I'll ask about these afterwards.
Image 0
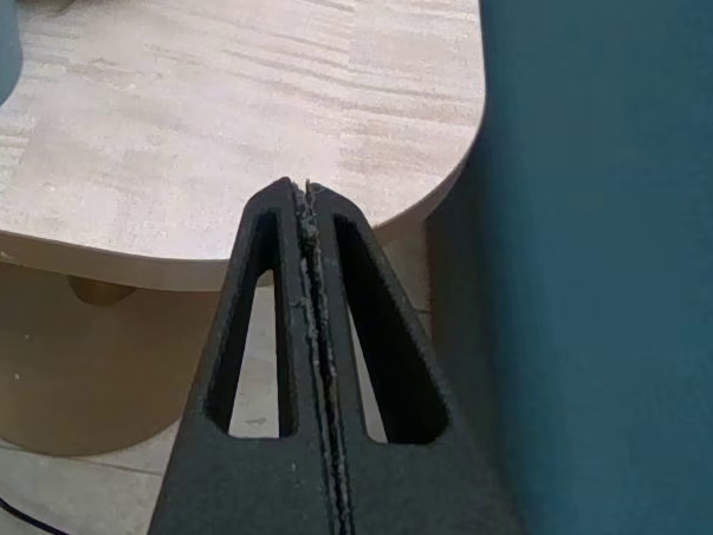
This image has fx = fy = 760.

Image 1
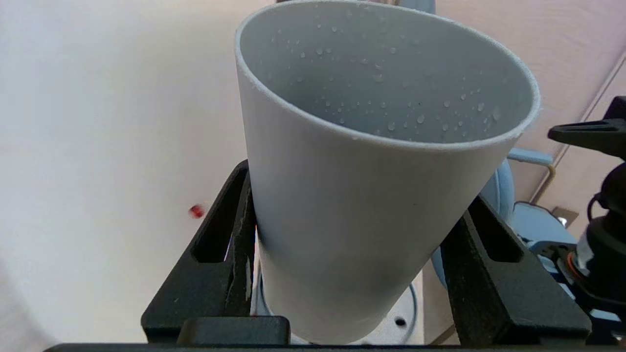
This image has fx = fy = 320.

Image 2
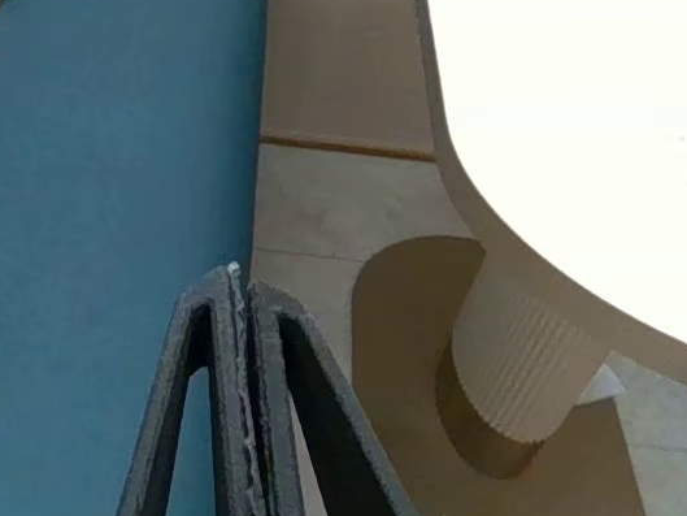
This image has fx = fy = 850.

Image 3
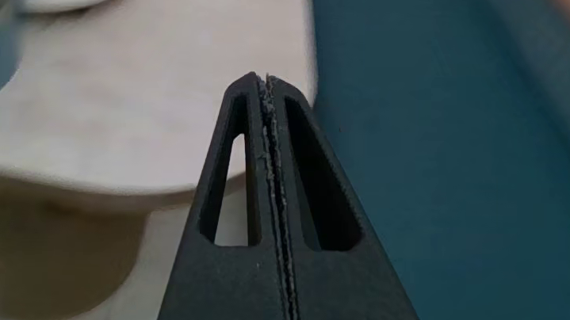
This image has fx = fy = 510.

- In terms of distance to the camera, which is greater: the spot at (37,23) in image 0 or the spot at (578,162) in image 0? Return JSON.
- {"estimate": "spot at (578,162) in image 0"}
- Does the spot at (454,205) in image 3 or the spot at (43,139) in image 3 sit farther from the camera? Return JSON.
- {"estimate": "spot at (454,205) in image 3"}
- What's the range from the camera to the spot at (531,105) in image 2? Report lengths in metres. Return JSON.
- {"estimate_m": 0.484}
